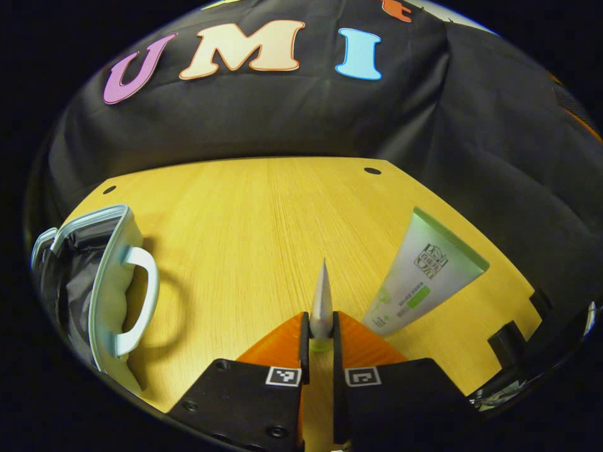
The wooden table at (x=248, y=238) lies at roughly 29.4 cm from the camera.
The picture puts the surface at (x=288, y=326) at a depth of 11.4 cm.
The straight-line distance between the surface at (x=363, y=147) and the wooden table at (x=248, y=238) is 55.5 cm.
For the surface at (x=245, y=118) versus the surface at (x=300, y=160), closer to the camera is the surface at (x=245, y=118).
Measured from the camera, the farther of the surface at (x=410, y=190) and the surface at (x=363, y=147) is the surface at (x=363, y=147).
